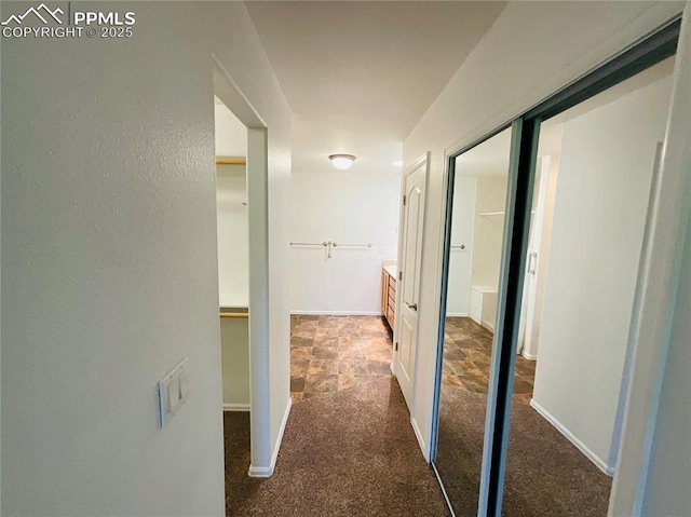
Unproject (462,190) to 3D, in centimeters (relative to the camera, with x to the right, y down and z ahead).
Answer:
(67, -39, 177)

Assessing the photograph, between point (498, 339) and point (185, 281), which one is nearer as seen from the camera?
point (185, 281)

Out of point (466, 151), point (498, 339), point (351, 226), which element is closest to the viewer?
point (498, 339)

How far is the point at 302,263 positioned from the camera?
16.7ft

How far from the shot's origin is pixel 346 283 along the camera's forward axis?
201 inches

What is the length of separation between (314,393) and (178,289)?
2.31m

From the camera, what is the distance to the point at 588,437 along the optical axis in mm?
1041

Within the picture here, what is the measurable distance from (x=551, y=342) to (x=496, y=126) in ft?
2.97

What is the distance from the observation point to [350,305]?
5152 millimetres

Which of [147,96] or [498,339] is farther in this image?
[498,339]

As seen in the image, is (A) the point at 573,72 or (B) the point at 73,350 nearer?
(B) the point at 73,350

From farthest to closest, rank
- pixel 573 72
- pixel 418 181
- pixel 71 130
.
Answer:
pixel 418 181 > pixel 573 72 > pixel 71 130

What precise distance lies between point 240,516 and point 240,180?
2.19 m

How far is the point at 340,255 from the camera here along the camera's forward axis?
506 cm

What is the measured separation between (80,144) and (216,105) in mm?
1923

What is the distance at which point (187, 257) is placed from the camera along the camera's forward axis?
842 millimetres

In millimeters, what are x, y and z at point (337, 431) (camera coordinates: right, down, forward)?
(-61, 1292, 2307)

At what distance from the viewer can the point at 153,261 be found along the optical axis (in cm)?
70

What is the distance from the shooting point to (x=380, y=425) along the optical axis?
7.84 ft

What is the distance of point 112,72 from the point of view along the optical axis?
56cm

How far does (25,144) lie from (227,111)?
2.10m

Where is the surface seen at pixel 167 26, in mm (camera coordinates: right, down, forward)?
(-400, -523, 694)

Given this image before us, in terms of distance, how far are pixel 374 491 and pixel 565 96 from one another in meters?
2.10
